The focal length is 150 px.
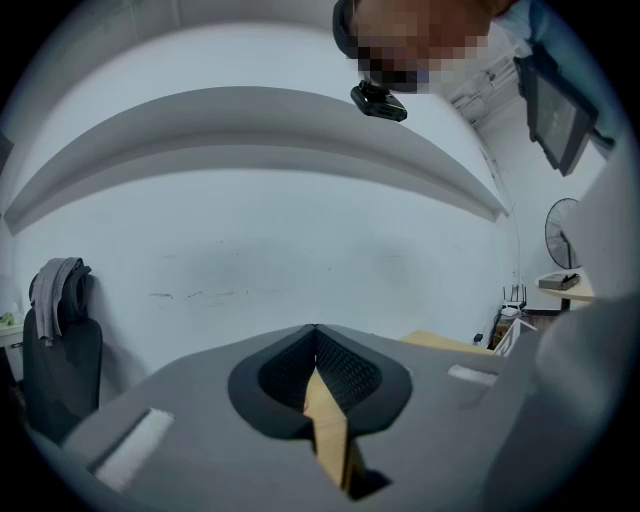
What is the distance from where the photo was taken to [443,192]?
0.709 m

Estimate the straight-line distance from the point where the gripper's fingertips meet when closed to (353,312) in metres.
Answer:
0.356

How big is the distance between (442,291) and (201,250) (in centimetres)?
94.2

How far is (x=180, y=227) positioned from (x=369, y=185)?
0.615 metres

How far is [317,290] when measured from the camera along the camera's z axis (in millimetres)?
406

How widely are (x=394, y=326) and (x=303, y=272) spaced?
1.245 ft

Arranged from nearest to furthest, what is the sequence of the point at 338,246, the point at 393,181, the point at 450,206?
the point at 338,246, the point at 393,181, the point at 450,206

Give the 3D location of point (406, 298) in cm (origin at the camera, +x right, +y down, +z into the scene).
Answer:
(32.7, 16.2, 50.5)

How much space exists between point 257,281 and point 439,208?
91.2 cm

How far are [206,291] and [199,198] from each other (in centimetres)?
25.1

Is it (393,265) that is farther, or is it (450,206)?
(450,206)

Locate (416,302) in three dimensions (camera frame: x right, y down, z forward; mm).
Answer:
(385, 187, 521)

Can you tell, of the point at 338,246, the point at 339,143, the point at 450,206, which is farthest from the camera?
the point at 450,206

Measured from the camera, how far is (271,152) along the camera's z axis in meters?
0.410

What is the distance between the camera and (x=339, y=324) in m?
0.413

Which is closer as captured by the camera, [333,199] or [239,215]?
[239,215]

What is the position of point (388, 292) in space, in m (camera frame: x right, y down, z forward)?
(0.238, 0.128, 0.480)

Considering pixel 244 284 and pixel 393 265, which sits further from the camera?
pixel 393 265

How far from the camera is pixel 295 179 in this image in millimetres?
426

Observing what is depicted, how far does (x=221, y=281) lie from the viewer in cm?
33.4

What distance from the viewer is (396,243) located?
51.8 cm

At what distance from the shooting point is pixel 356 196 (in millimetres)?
486

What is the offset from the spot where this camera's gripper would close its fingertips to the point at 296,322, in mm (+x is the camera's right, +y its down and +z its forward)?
(-67, 125, 266)

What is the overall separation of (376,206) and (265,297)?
0.468m

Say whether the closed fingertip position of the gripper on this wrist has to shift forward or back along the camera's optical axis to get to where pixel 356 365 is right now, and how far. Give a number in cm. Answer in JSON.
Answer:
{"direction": "back", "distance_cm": 4.8}

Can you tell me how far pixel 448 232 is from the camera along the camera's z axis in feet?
2.184

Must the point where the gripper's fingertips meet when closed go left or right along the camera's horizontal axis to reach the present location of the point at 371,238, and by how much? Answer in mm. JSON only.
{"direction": "right", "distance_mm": 167}
